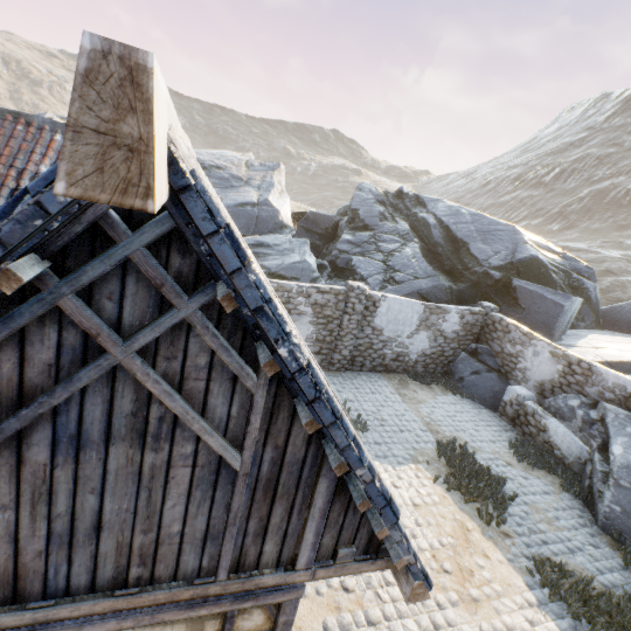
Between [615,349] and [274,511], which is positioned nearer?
[274,511]

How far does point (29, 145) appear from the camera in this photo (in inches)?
269

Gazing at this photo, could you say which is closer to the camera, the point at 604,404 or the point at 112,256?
the point at 112,256

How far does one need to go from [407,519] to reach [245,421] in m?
6.89

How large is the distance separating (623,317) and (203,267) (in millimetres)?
23165

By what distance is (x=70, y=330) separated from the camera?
1.97 metres

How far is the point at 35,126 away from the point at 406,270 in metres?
13.9

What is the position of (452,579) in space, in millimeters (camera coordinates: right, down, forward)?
(2468, 4671, 6833)

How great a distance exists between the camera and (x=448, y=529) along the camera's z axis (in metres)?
7.85

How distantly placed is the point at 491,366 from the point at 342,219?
1263cm

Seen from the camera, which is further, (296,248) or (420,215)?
(420,215)

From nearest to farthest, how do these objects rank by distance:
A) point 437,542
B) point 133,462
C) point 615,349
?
point 133,462 → point 437,542 → point 615,349

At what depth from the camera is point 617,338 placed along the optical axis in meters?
15.7

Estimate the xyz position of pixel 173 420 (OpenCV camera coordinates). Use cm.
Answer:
(-84, 61, 231)

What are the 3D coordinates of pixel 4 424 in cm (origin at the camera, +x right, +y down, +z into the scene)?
(-158, 55, 202)

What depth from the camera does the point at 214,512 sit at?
2.65 metres

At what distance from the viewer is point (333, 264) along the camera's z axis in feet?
62.5

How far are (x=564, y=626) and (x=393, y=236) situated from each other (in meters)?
16.1

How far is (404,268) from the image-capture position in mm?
17291

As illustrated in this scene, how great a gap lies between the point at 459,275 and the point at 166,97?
18.3 m

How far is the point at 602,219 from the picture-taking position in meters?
65.2

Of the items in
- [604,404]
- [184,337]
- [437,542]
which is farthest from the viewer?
[604,404]

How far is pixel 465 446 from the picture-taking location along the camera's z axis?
1050 cm
